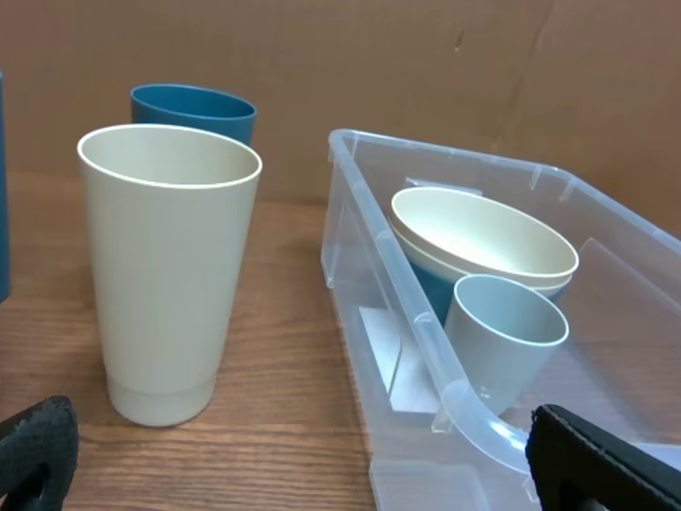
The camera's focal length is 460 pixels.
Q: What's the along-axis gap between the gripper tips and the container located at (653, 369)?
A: about 22.0 centimeters
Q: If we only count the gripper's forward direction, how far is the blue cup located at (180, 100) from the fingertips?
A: about 29.4 centimeters
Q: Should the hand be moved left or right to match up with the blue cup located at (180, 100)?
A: left
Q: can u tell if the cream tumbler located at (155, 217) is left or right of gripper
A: left
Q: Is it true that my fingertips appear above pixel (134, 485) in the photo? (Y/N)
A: Y
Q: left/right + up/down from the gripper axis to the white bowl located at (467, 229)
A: 16.5 centimeters to the right and 11.0 centimeters down
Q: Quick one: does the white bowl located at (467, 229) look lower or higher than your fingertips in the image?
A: higher
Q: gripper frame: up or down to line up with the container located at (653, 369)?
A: down
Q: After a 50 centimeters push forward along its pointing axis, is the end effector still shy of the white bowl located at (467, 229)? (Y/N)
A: N
